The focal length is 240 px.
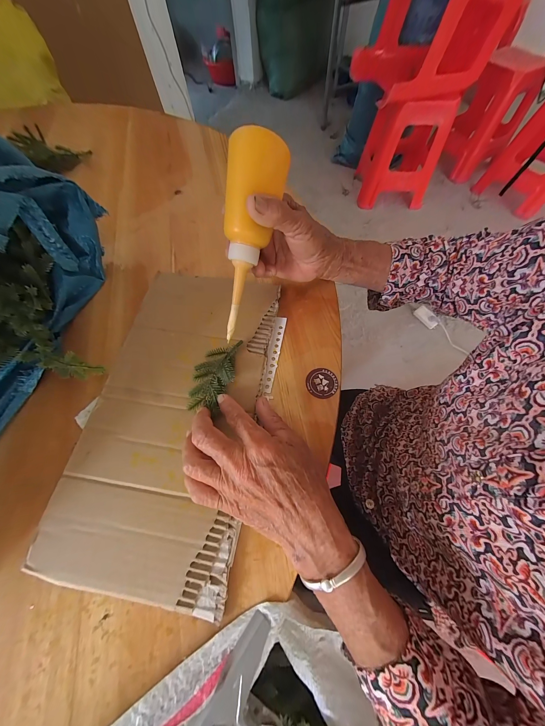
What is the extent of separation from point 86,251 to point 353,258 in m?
0.332

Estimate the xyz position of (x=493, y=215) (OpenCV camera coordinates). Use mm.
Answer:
(1162, -777, 1251)

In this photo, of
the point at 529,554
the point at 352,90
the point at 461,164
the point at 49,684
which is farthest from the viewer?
the point at 352,90

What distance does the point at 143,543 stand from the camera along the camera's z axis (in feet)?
0.655

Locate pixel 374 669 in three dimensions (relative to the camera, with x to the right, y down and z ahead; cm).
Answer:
(6.7, 20.2, 15.7)

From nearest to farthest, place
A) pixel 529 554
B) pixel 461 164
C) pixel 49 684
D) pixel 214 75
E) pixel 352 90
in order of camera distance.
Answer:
pixel 529 554 < pixel 49 684 < pixel 461 164 < pixel 352 90 < pixel 214 75

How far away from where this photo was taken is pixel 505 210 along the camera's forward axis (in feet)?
4.011

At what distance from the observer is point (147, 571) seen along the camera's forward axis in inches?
7.57

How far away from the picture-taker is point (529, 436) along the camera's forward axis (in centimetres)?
16.0

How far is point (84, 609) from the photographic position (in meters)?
0.190

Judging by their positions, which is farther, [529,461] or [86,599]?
[86,599]

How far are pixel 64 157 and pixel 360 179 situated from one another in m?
1.442

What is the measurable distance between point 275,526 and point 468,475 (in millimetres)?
159

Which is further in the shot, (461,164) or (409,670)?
(461,164)

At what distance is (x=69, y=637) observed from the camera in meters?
0.183

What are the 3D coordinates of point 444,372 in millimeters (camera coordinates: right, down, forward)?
(725, 40, 1003)

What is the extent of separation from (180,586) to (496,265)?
40.7cm

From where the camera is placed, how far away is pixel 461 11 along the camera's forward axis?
0.700 m

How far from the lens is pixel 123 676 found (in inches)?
6.87

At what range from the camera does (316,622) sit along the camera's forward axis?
0.642ft

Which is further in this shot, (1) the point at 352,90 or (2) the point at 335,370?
(1) the point at 352,90

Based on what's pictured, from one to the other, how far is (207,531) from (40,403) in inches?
8.89

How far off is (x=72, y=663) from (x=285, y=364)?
29.1 centimetres
